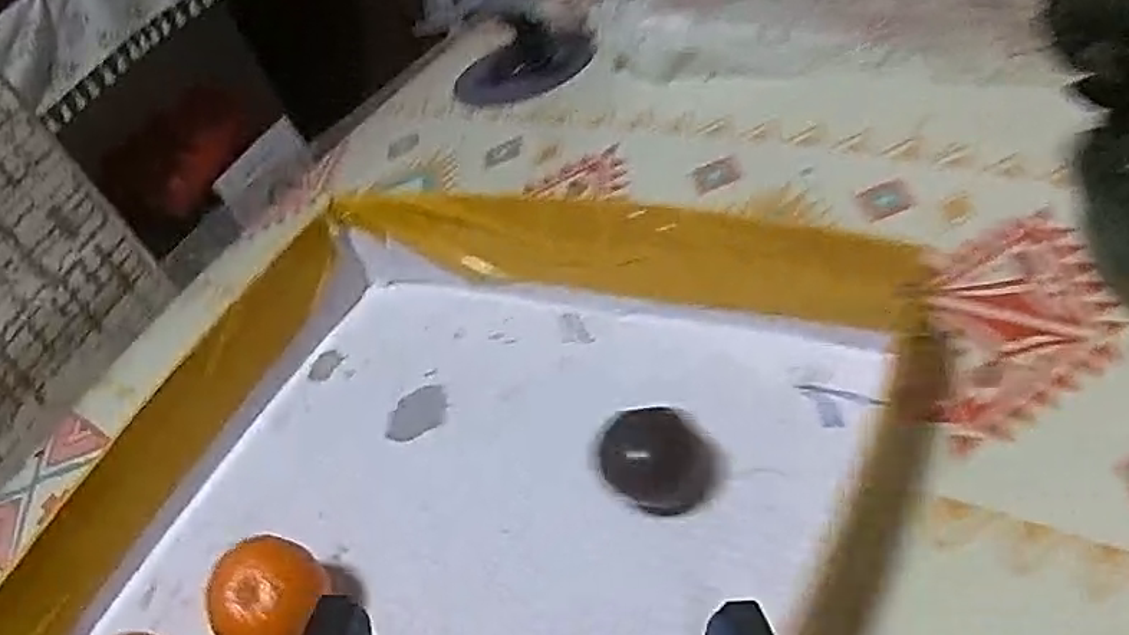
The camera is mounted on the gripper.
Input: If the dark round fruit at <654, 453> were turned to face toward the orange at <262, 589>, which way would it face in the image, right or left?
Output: left
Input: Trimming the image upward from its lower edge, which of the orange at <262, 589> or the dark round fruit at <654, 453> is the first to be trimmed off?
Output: the orange
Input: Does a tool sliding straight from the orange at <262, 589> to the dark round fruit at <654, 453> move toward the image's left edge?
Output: no
